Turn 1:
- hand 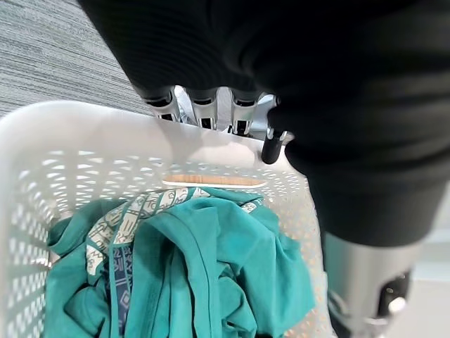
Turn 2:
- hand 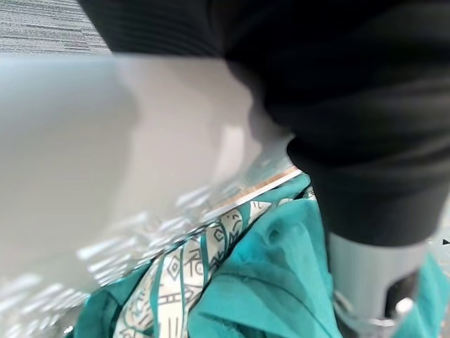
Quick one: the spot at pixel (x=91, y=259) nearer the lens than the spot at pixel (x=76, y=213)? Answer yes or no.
no
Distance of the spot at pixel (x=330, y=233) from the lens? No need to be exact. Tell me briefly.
The spot at pixel (x=330, y=233) sits 63 mm from the camera.
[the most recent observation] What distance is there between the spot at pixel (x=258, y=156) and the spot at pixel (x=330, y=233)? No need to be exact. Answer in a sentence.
The 3D distance between the spot at pixel (x=258, y=156) and the spot at pixel (x=330, y=233) comes to 31 mm.
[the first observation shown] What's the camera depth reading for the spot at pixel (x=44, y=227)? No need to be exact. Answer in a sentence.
The range from the camera to the spot at pixel (x=44, y=227) is 136 mm.
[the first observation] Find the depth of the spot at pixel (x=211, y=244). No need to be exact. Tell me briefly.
The spot at pixel (x=211, y=244) sits 168 mm from the camera.
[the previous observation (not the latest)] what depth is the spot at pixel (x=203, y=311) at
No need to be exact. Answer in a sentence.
The estimated depth of the spot at pixel (x=203, y=311) from the camera is 159 mm.
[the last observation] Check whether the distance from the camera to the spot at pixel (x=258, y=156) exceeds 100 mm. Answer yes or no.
no
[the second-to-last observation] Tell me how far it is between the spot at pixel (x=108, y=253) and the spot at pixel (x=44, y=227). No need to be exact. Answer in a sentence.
In the real scene, the spot at pixel (x=108, y=253) and the spot at pixel (x=44, y=227) are separated by 41 mm, point to point.
